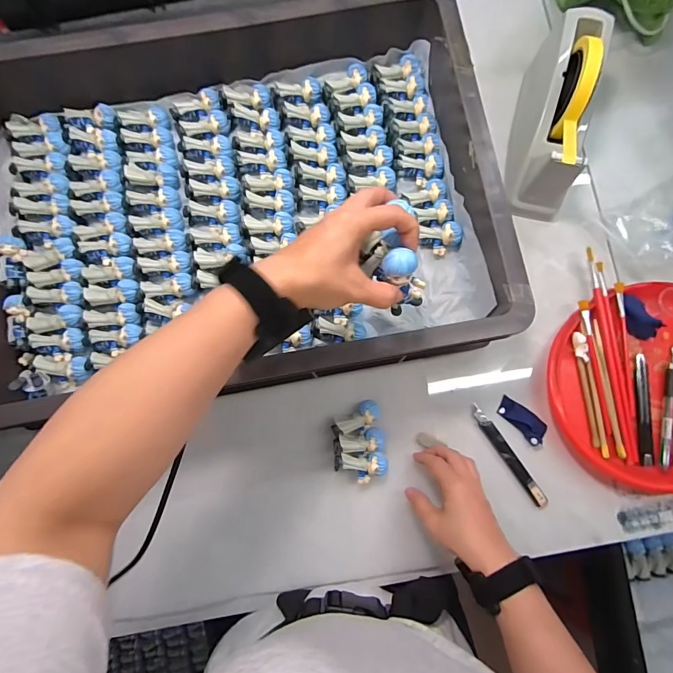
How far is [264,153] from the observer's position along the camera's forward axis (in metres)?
0.511

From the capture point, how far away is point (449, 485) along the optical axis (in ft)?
1.292

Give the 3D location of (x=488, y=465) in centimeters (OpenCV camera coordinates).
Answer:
(18.6, 15.9, 46.9)

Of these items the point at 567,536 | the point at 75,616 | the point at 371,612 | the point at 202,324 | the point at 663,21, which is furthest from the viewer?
the point at 663,21

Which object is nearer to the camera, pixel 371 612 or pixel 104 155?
pixel 371 612

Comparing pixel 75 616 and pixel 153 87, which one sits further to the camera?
pixel 153 87

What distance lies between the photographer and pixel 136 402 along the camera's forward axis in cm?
23.1

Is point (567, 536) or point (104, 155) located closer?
point (567, 536)

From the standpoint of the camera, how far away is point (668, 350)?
48.0 centimetres

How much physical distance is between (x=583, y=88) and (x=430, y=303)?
285 mm

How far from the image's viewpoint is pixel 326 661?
22.2 centimetres

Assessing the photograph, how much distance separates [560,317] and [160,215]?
511 millimetres

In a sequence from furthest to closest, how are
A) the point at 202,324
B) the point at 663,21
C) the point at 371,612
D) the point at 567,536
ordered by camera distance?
1. the point at 663,21
2. the point at 567,536
3. the point at 371,612
4. the point at 202,324

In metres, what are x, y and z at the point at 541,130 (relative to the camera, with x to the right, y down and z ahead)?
(0.250, -0.248, 0.488)

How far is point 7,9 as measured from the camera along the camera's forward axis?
576mm

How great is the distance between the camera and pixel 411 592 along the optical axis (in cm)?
39.3

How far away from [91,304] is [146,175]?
0.165m

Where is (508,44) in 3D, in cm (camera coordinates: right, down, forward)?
(24.5, -41.0, 57.9)

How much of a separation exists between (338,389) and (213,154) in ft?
1.070

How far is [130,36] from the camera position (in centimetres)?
46.1

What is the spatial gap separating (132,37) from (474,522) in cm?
62.3

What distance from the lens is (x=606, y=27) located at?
18.52 inches

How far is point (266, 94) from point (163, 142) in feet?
0.457
